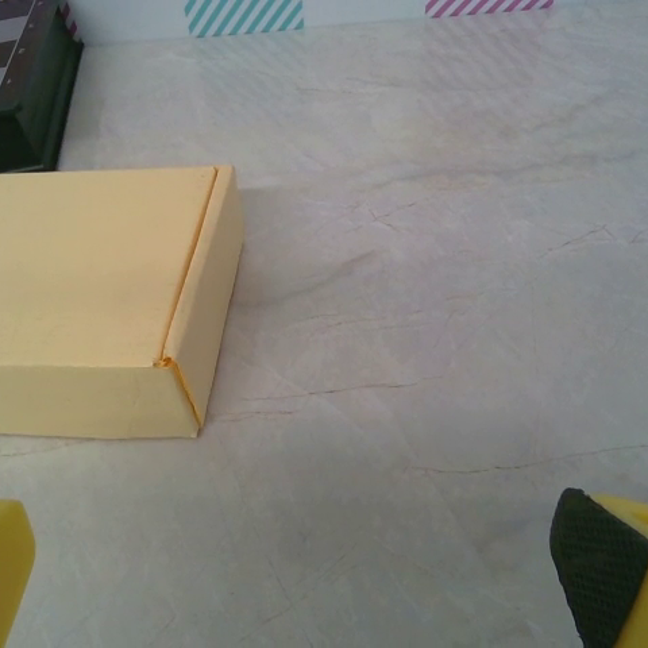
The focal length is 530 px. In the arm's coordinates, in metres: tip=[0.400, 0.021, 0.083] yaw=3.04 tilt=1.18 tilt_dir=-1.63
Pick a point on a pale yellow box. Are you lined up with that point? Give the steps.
Pale yellow box: at (51, 304)
Going straight down, the gripper lands at: (320, 620)
Error right in the image: about -0.084 m
Error up in the image: about 0.087 m
Image right, in the arm's axes = (cos(yaw), sin(yaw)) = (cos(3.04), sin(3.04)) = (-0.995, 0.101)
Image up, in the arm's axes = (-sin(yaw), cos(yaw)) = (-0.101, -0.995)
Move = error right * image right + error up * image up = -0.084 * (-0.995, 0.101) + 0.087 * (-0.101, -0.995) = (0.075, -0.095) m
Goal = tip + move = (0.400, 0.021) + (0.075, -0.095) = (0.475, -0.074) m
Distance to move = sqrt(0.075^2 + (-0.095)^2) = 0.121 m
Lined up (within 0.02 m)? 0.121 >= 0.02, so no
